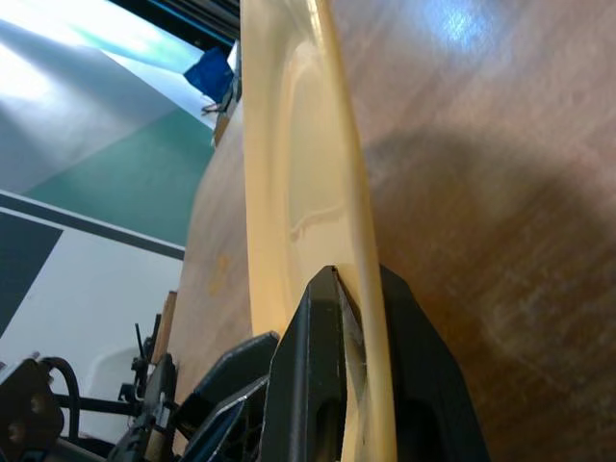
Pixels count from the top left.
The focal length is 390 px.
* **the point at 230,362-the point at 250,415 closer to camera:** The point at 250,415
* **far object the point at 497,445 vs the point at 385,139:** The point at 385,139
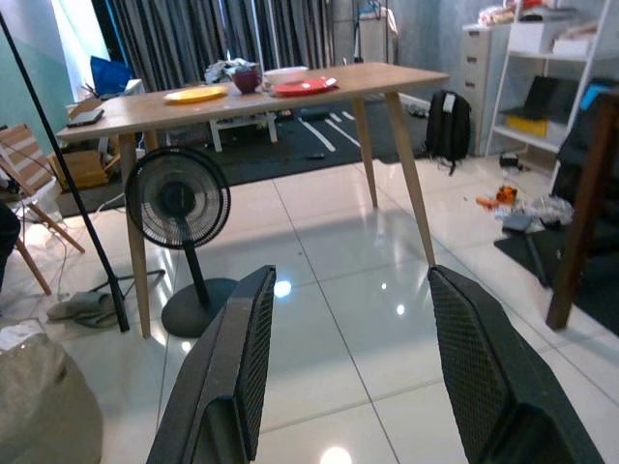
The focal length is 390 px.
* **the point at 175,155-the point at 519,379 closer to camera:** The point at 519,379
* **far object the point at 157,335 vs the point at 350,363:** The point at 157,335
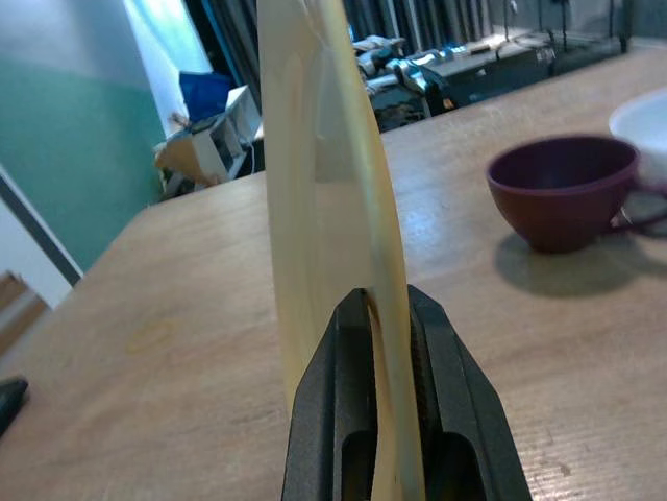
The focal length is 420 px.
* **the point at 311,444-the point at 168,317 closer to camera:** The point at 311,444
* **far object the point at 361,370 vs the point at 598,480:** The point at 598,480
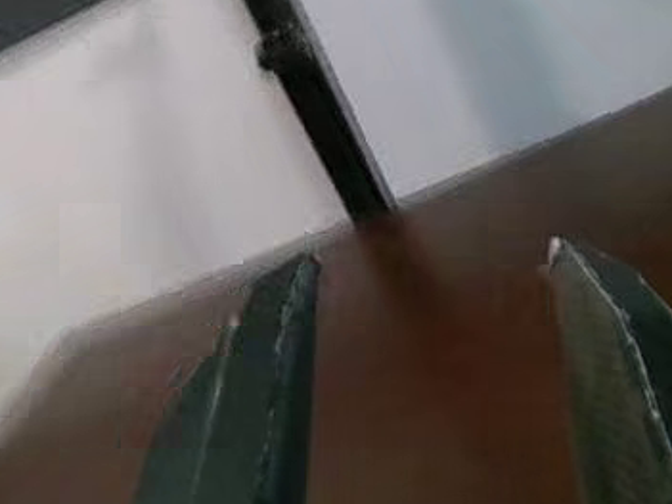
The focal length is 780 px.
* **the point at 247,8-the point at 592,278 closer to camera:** The point at 592,278
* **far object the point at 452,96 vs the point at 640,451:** The point at 452,96
